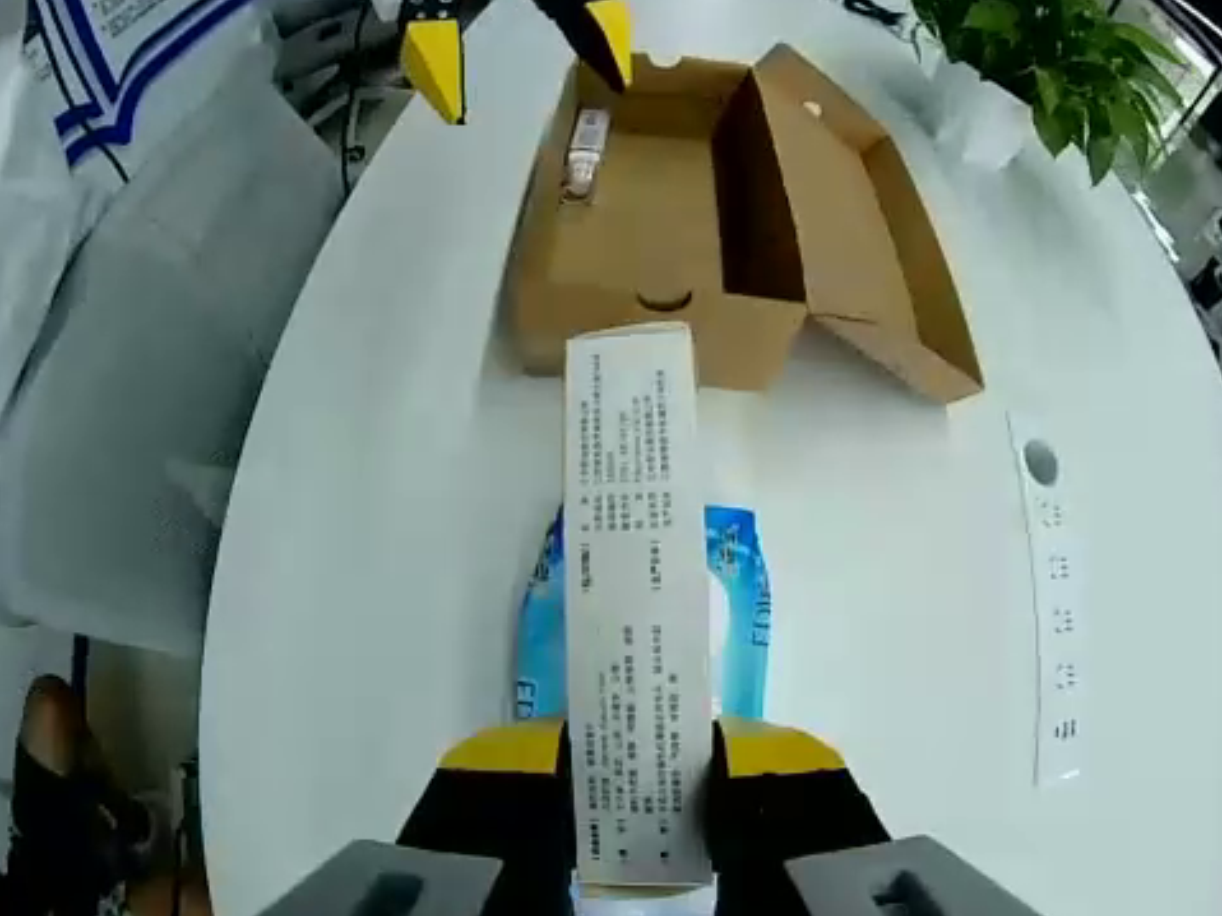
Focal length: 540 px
Would you mind estimating how wide the narrow white carton is (millimeters)?
=> 25 millimetres.
Taking depth into account, what's the distance between the narrow white carton at (636, 575) and the cardboard shoe box at (751, 210)?
Options: 349 millimetres | 554 millimetres
=> 349 millimetres
Of the narrow white carton and the cardboard shoe box at (751, 210), which one is farther from the camera?
Options: the cardboard shoe box | the narrow white carton
=> the cardboard shoe box
